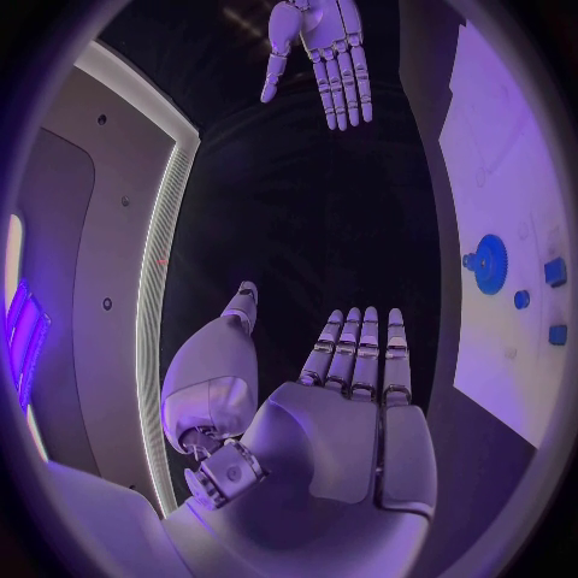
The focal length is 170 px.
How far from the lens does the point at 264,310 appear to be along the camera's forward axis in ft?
2.512

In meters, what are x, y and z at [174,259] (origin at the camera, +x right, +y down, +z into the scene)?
(-0.956, -0.195, 1.133)

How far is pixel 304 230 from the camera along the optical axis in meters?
0.706

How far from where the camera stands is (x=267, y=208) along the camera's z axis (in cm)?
79.0

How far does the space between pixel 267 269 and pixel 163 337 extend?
3.752 feet

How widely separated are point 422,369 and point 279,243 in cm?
70.8

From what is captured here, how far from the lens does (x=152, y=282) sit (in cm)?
106.1

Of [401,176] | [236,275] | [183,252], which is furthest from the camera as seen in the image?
[183,252]

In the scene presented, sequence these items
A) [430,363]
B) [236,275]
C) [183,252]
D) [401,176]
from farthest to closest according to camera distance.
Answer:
1. [183,252]
2. [236,275]
3. [401,176]
4. [430,363]

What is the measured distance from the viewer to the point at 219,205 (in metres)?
0.946

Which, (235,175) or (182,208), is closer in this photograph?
(235,175)

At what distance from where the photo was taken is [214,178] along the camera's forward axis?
0.997m

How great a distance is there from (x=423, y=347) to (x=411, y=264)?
9.86 inches

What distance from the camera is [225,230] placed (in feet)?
2.958

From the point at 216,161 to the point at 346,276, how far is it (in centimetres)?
112.8

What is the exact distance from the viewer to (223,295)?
2.879 feet

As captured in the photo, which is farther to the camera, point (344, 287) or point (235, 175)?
point (235, 175)

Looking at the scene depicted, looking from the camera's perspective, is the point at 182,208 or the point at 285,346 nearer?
the point at 285,346

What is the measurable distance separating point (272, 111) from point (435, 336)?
130.5 centimetres

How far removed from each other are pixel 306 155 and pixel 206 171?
0.828 m

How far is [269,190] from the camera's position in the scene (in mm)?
795

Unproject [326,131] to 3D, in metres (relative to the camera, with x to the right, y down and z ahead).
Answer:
(0.180, -0.643, 0.682)

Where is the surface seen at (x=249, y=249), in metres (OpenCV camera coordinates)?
(-0.213, -0.162, 0.819)
